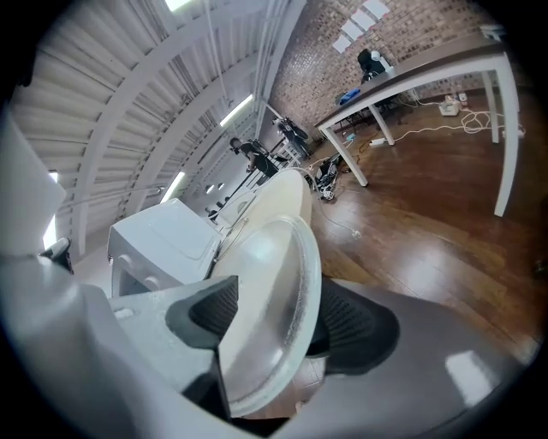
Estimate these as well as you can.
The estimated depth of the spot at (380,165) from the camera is 1.03 m.
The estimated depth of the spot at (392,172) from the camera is 0.87 m.
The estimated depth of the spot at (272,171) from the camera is 2.44 m.
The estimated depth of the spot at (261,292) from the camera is 0.11 m.
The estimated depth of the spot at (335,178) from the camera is 1.56 m.
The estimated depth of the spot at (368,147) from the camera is 1.37 m.
